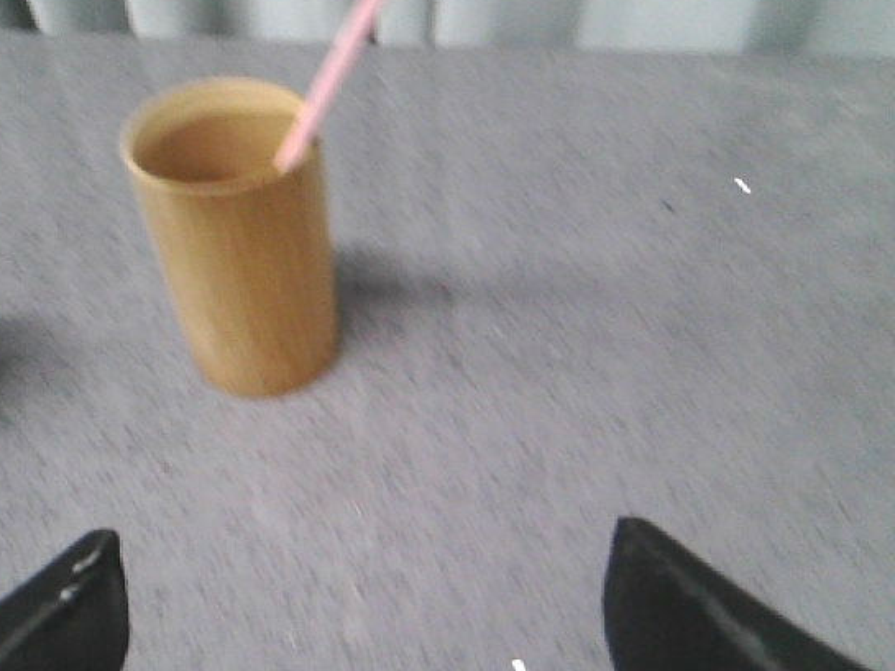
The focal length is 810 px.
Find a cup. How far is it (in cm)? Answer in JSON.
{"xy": [240, 233], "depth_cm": 32.5}
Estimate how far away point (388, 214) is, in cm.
51.0
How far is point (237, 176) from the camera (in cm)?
38.9
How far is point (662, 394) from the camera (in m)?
0.407
